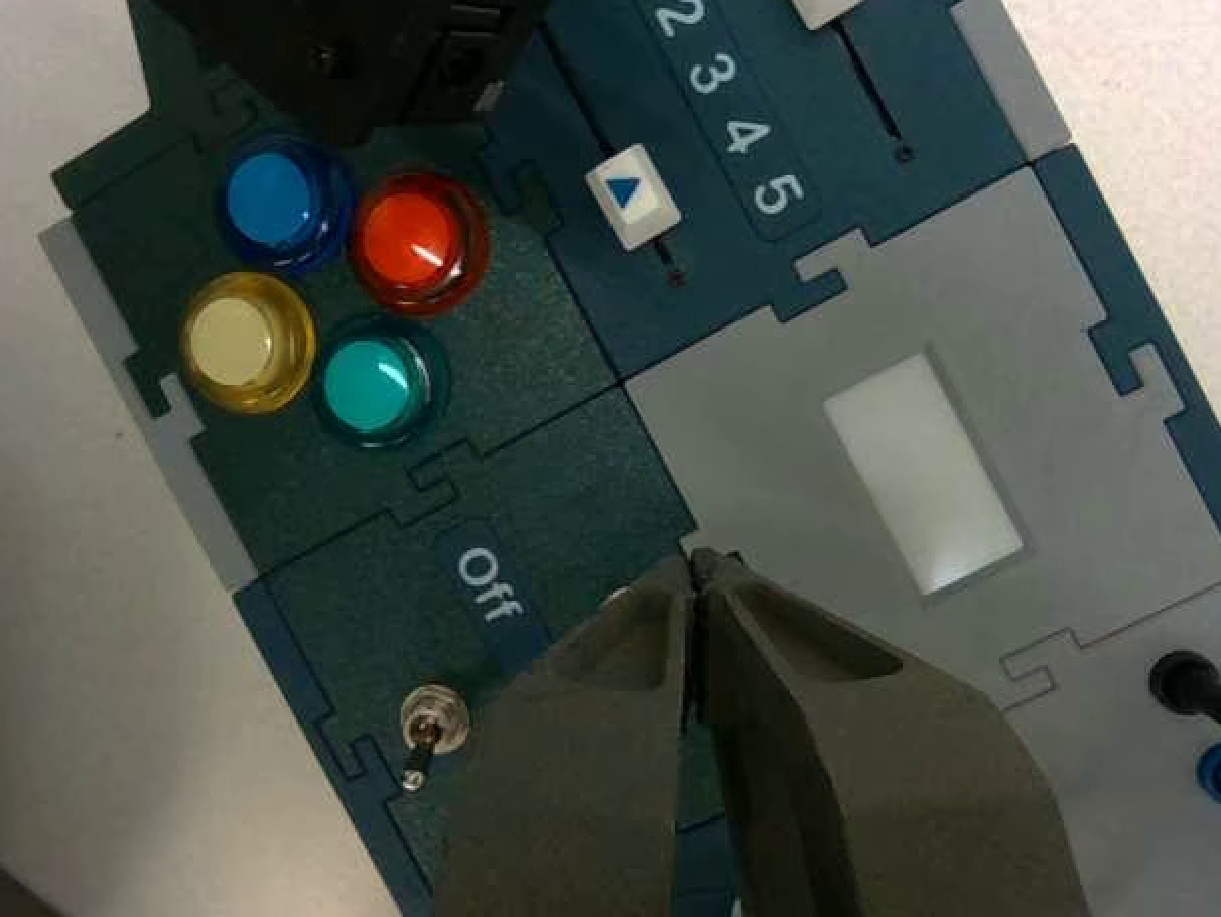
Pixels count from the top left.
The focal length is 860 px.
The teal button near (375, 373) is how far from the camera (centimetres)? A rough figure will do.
Its depth is about 19 centimetres.
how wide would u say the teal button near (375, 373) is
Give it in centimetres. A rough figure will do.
Maybe 2 centimetres.
